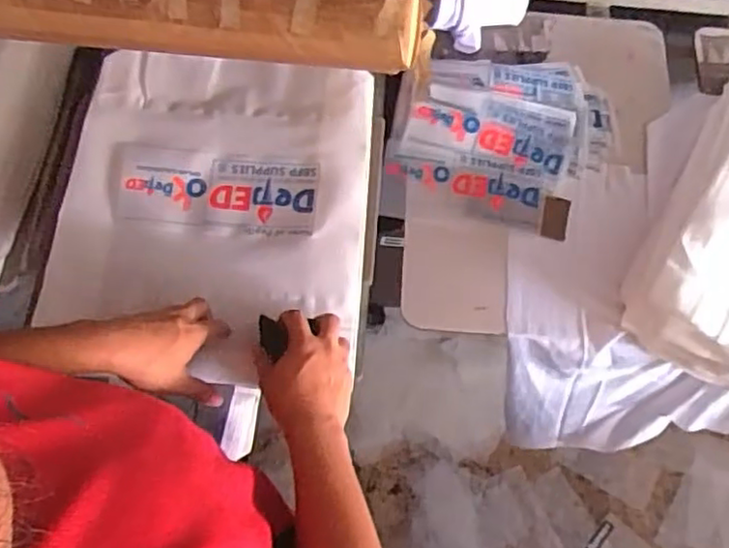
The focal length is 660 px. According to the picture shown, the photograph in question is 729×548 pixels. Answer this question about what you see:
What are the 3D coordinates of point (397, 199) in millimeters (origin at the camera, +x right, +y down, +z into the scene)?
(47, -104, 925)

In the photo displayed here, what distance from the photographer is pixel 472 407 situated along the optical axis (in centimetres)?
155.8

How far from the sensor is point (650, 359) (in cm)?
87.5

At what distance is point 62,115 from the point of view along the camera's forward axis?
0.99m

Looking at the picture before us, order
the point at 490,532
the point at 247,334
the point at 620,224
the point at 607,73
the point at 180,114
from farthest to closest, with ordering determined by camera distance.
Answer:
the point at 490,532 > the point at 607,73 > the point at 620,224 > the point at 180,114 > the point at 247,334

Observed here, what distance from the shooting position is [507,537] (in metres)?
1.46

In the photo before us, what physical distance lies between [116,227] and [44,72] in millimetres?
366

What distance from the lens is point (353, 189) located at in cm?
76.3

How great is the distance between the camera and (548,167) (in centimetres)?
94.7

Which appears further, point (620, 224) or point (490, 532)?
point (490, 532)

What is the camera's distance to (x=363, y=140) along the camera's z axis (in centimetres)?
79.1

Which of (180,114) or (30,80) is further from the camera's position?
(30,80)

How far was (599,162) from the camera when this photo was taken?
959mm

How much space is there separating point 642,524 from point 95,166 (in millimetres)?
1369

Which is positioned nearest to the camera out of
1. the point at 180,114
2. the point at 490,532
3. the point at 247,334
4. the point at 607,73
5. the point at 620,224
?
the point at 247,334

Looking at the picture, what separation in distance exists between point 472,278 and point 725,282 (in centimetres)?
30.9

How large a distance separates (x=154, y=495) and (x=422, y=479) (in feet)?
4.20

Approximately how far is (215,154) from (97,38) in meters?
0.39

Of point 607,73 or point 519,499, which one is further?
point 519,499

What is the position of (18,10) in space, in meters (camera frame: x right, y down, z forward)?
(-0.210, -0.160, 0.398)

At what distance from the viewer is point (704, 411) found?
0.97 meters

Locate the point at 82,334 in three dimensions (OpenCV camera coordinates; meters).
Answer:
(-0.239, 0.051, 0.556)

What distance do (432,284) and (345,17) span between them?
1.759 ft
